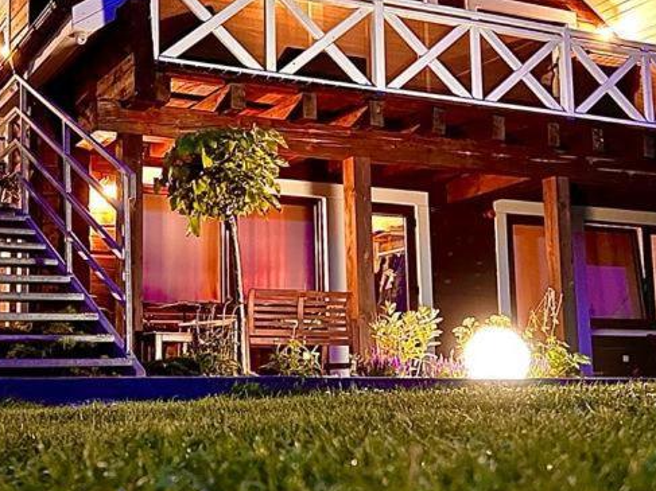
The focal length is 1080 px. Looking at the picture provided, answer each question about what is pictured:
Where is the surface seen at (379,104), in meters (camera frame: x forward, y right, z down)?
(11.68, 0.54, -1.51)

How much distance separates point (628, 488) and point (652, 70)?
14.7m

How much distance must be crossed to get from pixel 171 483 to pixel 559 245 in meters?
11.7

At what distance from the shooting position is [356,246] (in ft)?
38.1

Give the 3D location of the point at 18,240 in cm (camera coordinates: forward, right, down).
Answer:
(1040, -305, -5)

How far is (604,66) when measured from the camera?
52.1 ft

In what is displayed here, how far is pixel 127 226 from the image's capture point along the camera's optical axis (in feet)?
32.9

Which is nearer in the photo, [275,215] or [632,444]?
[632,444]

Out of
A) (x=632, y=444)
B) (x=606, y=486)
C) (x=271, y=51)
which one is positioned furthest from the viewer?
(x=271, y=51)

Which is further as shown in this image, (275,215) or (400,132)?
(275,215)

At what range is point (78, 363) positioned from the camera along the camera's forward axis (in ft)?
28.3

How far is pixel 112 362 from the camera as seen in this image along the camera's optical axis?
878cm

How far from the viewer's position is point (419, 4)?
12.0 meters

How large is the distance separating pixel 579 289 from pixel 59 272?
9.25 metres

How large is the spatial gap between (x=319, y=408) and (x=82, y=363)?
4.10 m

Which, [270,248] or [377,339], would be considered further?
[270,248]

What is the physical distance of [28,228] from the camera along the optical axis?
35.2ft

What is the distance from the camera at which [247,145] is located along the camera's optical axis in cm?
1016

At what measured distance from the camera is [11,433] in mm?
3827

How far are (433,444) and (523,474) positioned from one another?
77cm

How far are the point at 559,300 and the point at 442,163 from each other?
7.29 ft

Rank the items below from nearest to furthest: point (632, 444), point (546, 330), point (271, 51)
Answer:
point (632, 444) < point (271, 51) < point (546, 330)

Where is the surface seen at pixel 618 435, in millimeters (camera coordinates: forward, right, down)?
(3306, 855, 563)
